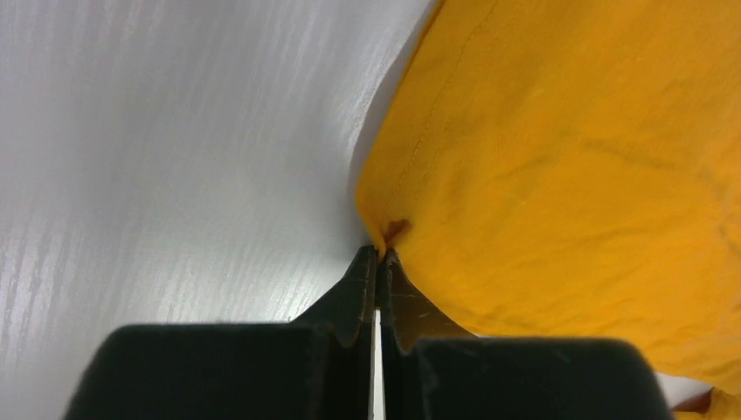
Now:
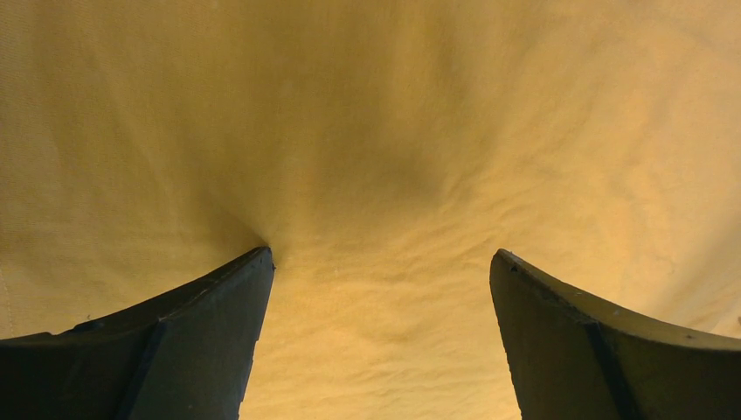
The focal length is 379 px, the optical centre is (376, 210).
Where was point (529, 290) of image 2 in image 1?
on the gripper
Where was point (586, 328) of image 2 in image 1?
on the gripper
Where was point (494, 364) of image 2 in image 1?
hidden
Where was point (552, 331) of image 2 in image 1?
on the gripper
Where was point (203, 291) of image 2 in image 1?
on the gripper
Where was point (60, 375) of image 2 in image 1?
on the gripper
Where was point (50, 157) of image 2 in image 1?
out of view
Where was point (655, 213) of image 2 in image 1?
out of view
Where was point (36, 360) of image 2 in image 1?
on the gripper
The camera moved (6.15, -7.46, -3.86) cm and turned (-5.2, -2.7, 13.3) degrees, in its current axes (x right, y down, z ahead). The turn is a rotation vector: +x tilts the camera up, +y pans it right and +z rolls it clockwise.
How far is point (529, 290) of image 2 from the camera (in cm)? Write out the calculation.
Match in image 1: it moves with the camera, so can't triangulate
Depth by eye ≈ 10.7 cm
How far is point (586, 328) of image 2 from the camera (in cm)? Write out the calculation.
Match in image 1: it moves with the camera, so can't triangulate
Depth by eye ≈ 7.8 cm
